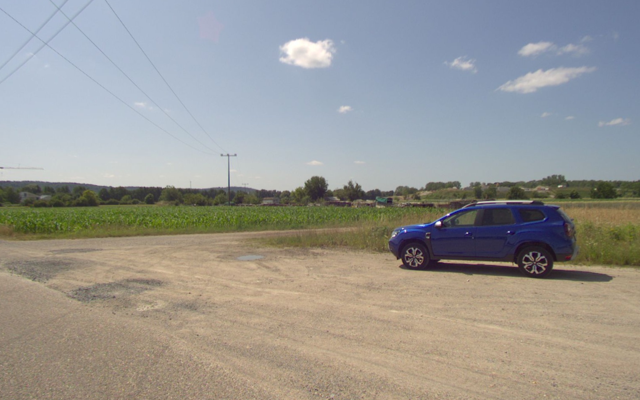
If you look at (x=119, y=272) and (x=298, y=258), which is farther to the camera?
(x=298, y=258)

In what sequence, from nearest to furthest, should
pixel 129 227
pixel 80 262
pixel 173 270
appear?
pixel 173 270, pixel 80 262, pixel 129 227

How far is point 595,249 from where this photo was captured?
12.0 m

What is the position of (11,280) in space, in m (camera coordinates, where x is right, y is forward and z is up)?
(-6.95, 9.02, -1.77)

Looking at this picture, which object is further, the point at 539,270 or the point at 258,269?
the point at 258,269

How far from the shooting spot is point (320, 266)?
11437mm

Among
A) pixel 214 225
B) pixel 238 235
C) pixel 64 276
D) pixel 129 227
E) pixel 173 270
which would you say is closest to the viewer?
pixel 64 276

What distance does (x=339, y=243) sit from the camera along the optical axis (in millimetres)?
16176

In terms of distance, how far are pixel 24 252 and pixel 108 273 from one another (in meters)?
7.20

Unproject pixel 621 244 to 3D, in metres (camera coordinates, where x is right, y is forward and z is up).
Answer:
(8.25, 12.11, -1.19)

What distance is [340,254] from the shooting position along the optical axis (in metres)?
14.0

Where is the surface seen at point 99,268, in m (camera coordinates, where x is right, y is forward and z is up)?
(-5.68, 10.45, -1.72)

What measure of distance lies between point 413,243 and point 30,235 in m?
18.5

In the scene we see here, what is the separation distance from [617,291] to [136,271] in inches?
402

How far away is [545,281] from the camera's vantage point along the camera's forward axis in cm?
925

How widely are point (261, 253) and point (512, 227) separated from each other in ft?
26.0

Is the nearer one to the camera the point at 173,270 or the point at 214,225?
the point at 173,270

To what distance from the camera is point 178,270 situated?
1055 centimetres

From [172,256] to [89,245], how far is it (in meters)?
5.89

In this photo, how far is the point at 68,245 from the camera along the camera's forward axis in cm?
1695

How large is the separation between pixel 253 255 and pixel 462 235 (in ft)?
22.8

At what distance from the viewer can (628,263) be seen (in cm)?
1155

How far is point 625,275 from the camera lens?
10125mm
